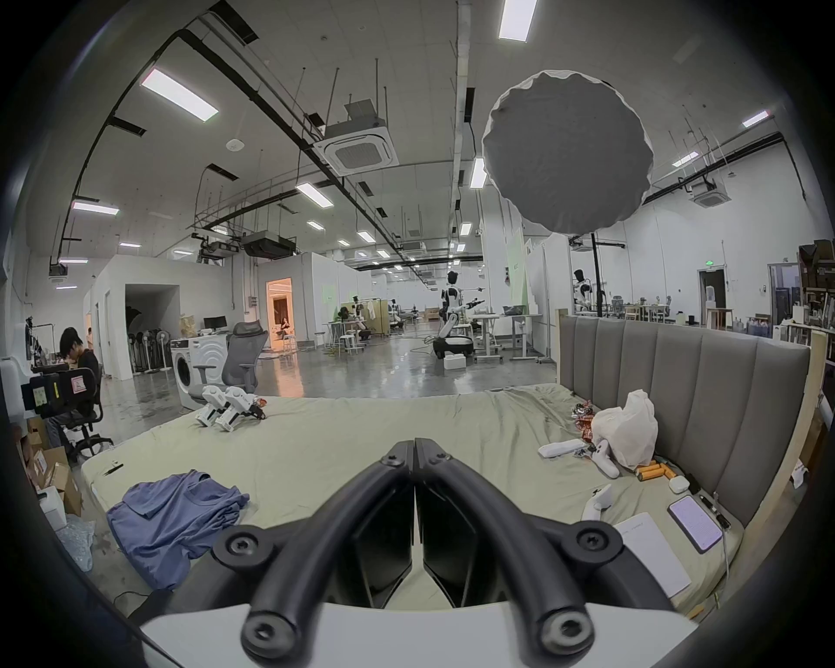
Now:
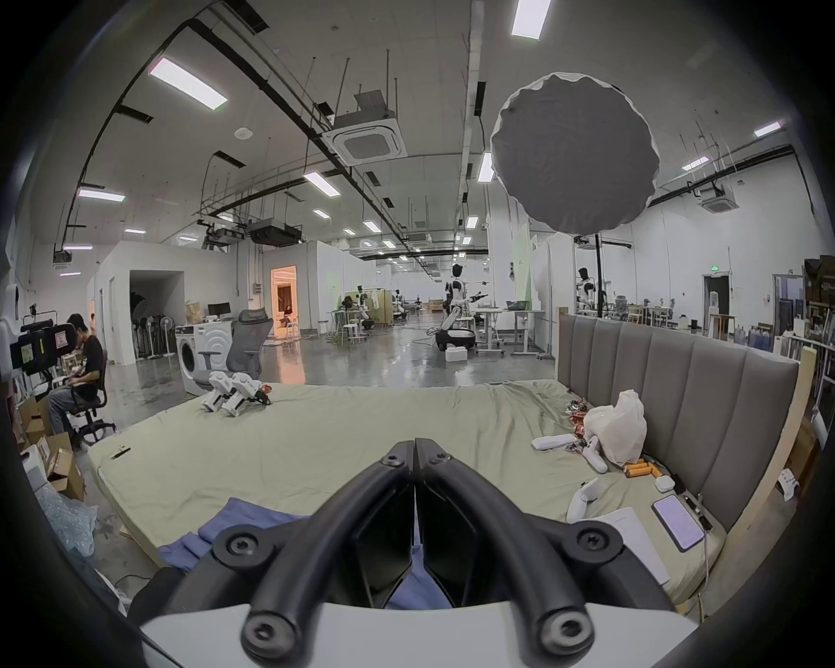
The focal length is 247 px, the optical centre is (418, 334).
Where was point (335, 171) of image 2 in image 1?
[327, 182]
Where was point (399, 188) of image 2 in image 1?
[391, 198]
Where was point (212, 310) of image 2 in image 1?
[208, 324]
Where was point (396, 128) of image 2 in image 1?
[387, 136]
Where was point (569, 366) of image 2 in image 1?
[572, 369]
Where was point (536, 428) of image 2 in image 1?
[542, 435]
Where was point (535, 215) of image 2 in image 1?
[530, 215]
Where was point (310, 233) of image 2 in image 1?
[305, 245]
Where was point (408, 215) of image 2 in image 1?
[401, 224]
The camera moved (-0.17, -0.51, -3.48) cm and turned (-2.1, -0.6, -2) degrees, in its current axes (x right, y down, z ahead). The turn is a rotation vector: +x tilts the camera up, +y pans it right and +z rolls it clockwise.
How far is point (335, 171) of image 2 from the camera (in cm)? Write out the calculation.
Same point in image 1: (327, 182)
Lens distortion: too large to triangulate
Estimated depth ≈ 419.2 cm
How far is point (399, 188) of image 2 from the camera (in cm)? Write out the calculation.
Same point in image 1: (391, 198)
Lens distortion: too large to triangulate
Estimated depth ≈ 722.8 cm
